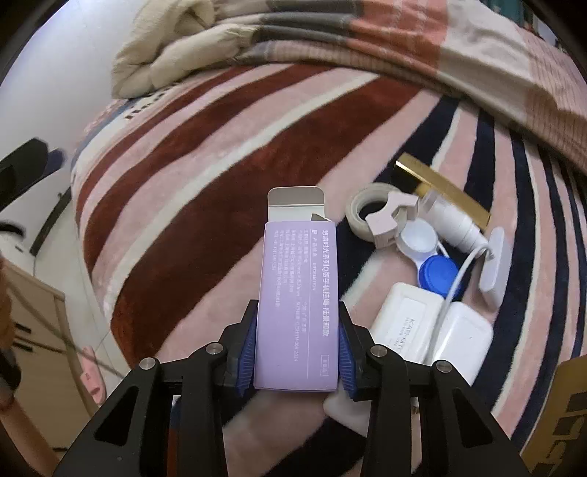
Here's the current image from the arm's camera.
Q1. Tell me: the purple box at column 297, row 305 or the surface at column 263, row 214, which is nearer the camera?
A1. the purple box at column 297, row 305

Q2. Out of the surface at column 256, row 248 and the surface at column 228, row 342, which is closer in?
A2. the surface at column 228, row 342

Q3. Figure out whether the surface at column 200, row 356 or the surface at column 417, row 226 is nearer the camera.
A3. the surface at column 200, row 356

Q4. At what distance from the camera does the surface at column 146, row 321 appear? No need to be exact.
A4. 13 centimeters

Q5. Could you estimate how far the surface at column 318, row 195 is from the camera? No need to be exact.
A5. 12 centimeters

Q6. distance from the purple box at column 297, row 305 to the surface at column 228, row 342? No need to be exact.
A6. 3 centimeters

